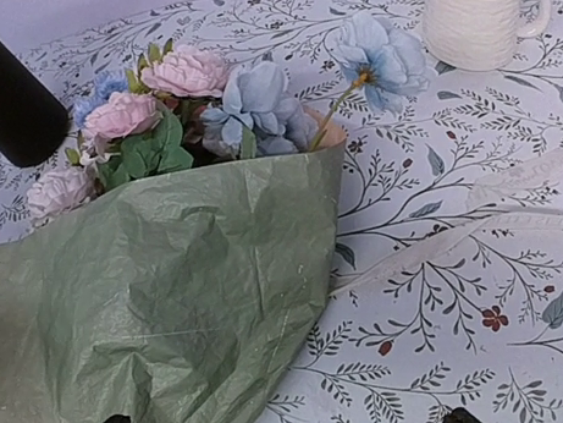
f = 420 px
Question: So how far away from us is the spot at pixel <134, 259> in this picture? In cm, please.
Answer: roughly 24.1 centimeters

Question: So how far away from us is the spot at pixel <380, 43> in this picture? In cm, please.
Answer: roughly 21.5 centimeters

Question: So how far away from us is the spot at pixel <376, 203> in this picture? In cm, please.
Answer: roughly 32.0 centimeters

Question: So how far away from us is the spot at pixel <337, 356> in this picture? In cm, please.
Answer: roughly 26.9 centimeters

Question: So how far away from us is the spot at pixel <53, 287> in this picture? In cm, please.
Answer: roughly 26.9 centimeters

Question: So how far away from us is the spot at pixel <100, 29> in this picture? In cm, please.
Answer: roughly 58.3 centimeters

